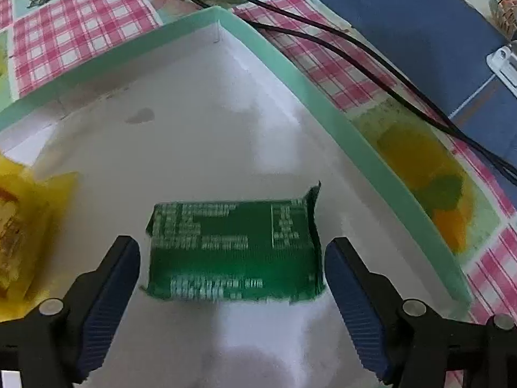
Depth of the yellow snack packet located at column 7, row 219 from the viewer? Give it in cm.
12 centimeters
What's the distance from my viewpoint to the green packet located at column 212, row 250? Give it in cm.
13 centimeters
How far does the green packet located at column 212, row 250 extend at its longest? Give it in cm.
7 centimeters
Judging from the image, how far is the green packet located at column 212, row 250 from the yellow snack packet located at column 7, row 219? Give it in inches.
4 inches
